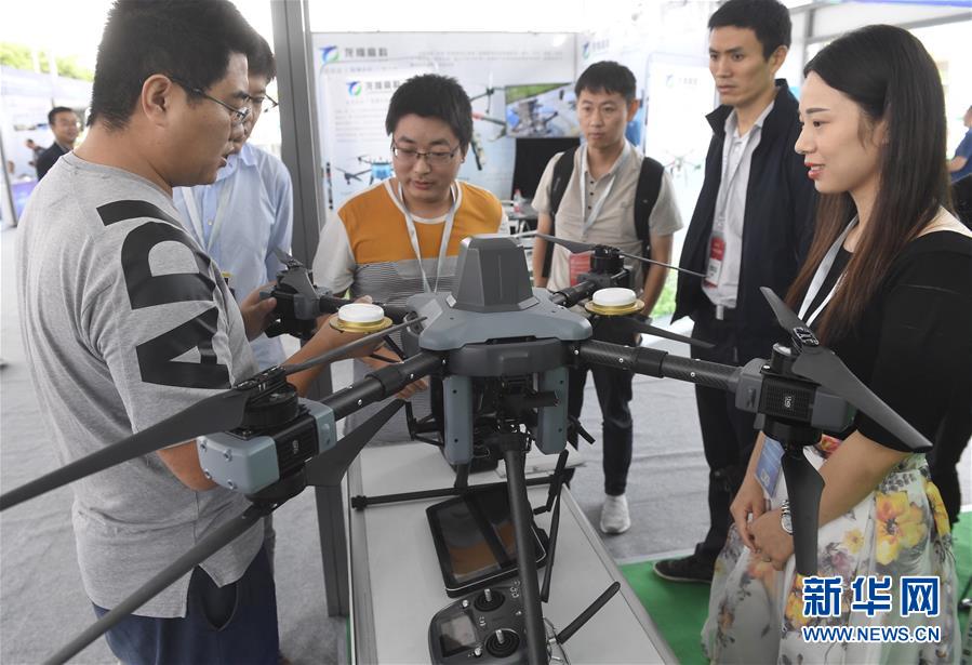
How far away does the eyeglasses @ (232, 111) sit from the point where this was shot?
Roughly 1.24 m.
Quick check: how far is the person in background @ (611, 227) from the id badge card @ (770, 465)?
Roughly 1.18 m.
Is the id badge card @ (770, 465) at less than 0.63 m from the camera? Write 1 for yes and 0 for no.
0
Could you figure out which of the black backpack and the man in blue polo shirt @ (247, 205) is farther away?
The black backpack.
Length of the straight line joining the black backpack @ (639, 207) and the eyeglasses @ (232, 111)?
Roughly 1.49 m.
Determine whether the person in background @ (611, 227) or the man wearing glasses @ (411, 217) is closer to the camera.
The man wearing glasses.
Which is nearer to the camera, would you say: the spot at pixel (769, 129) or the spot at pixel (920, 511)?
The spot at pixel (920, 511).
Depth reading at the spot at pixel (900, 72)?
Roughly 1.35 m.
